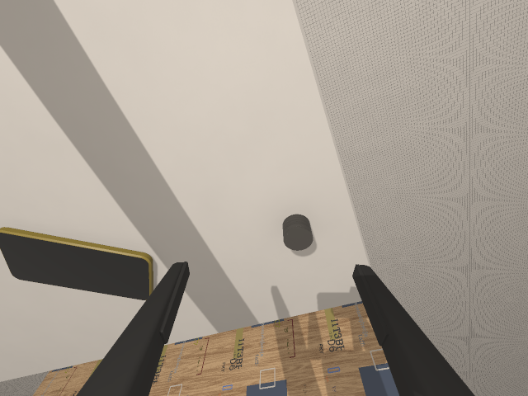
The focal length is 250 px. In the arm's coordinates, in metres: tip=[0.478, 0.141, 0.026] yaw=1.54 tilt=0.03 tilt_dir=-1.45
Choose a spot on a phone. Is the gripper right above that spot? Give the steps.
Phone: at (77, 264)
Going straight down, the gripper lands at: (272, 171)
Gap right in the picture ≈ -0.209 m
Gap up in the picture ≈ -0.116 m
Picture right, in the arm's axes = (cos(yaw), sin(yaw)) = (cos(1.54), sin(1.54)) = (0.031, 1.000)
Picture up, in the arm's axes = (-sin(yaw), cos(yaw)) = (-1.000, 0.031)
Move = gap right × picture right + gap up × picture up = -0.209 × (0.031, 1.000) + (-0.116) × (-1.000, 0.031) = (0.110, -0.213) m
Target = tip + move = (0.478, 0.141) + (0.110, -0.213) = (0.588, -0.072) m
Distance to move = √(0.110² + (-0.213)²) = 0.240 m
Lined up (within 0.02 m)? 0.240 ≥ 0.02, so no
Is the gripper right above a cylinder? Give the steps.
Cylinder: at (297, 233)
Going straight down, the gripper lands at: (272, 171)
Gap right in the picture ≈ 0.026 m
Gap up in the picture ≈ -0.050 m
Picture right, in the arm's axes = (cos(yaw), sin(yaw)) = (cos(1.54), sin(1.54)) = (0.031, 1.000)
Picture up, in the arm's axes = (-sin(yaw), cos(yaw)) = (-1.000, 0.031)
Move = gap right × picture right + gap up × picture up = 0.026 × (0.031, 1.000) + (-0.050) × (-1.000, 0.031) = (0.051, 0.024) m
Target = tip + move = (0.478, 0.141) + (0.051, 0.024) = (0.529, 0.165) m
Distance to move = √(0.051² + 0.024²) = 0.056 m
Lined up (within 0.02 m)? 0.056 ≥ 0.02, so no
